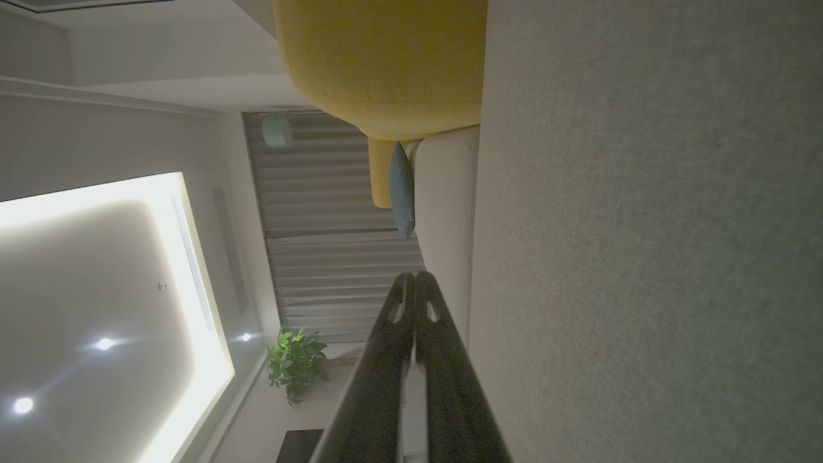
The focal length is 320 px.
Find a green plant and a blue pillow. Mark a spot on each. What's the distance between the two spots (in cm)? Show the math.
Green plant: pixel (296, 359), depth ≈ 351.5 cm
Blue pillow: pixel (401, 177), depth ≈ 177.0 cm
Difference across the image ≈ 200.0 cm
Depth difference = 351.5 − 177.0 = 174.5 cm
Straight-line distance = √(difference across the image² + depth difference²) = √(200.0² + 174.5²) = 265.4 cm
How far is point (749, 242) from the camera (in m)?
0.100
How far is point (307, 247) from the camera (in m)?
3.969
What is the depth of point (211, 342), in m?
3.100
